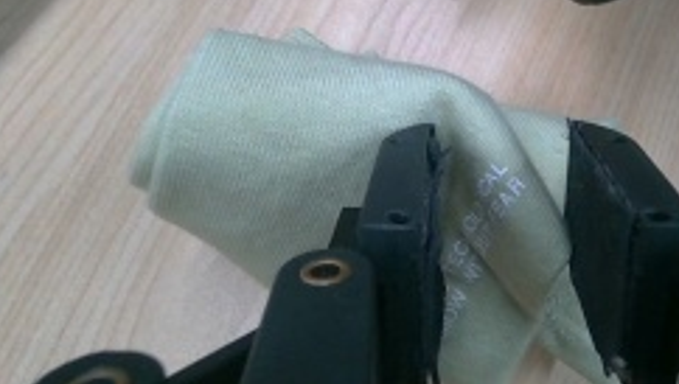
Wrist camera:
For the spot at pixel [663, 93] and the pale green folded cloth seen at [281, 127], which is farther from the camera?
spot at pixel [663, 93]
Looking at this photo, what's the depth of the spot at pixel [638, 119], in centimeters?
15.5
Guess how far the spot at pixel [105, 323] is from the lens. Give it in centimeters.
15.6
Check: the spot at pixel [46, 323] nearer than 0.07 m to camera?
No.
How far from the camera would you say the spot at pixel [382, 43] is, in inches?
6.6
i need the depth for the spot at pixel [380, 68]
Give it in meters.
0.094
